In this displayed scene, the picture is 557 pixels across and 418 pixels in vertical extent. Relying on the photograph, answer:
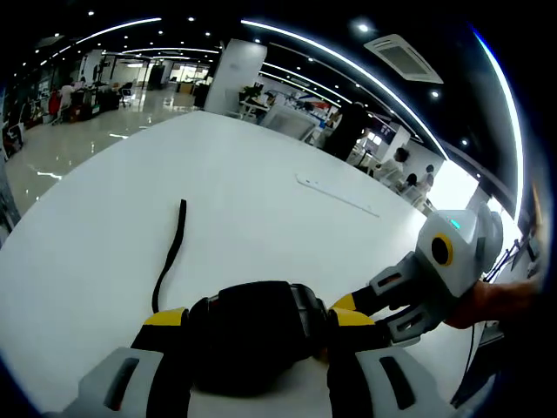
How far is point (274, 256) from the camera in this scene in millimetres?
215

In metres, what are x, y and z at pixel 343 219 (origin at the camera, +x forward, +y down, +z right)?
(0.345, -0.004, 0.149)

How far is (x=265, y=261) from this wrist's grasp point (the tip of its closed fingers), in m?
0.09

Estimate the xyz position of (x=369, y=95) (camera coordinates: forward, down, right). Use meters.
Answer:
(4.101, -3.920, 3.160)

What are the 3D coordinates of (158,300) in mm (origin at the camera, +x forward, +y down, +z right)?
(129, 69, -94)

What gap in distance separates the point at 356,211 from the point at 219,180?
31.1cm

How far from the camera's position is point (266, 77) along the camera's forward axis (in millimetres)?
4590

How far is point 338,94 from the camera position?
4575 mm

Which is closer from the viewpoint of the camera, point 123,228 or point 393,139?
point 123,228

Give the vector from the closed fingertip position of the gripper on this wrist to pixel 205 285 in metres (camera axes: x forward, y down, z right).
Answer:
(0.043, 0.001, -0.062)

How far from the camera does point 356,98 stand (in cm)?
446.6

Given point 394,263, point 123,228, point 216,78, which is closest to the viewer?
point 123,228

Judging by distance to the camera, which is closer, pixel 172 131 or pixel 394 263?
pixel 394 263

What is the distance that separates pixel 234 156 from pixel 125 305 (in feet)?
1.19

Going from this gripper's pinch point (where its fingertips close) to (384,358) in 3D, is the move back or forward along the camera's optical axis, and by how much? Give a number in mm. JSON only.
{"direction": "back", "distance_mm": 71}

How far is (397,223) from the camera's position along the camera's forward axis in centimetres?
46.7

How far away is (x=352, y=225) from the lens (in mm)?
339

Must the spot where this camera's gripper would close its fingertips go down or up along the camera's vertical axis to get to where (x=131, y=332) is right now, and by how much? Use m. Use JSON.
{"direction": "down", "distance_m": 0.030}

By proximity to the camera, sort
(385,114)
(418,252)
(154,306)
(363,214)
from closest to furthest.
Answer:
1. (154,306)
2. (418,252)
3. (363,214)
4. (385,114)

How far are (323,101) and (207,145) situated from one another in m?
6.09

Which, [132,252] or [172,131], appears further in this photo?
[172,131]

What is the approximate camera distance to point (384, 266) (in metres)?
0.28

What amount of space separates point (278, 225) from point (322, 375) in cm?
20.1

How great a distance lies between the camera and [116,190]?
197mm

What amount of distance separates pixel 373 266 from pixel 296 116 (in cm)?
112.1

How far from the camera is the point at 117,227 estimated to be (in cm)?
16.0

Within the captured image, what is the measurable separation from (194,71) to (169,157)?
18.906 ft
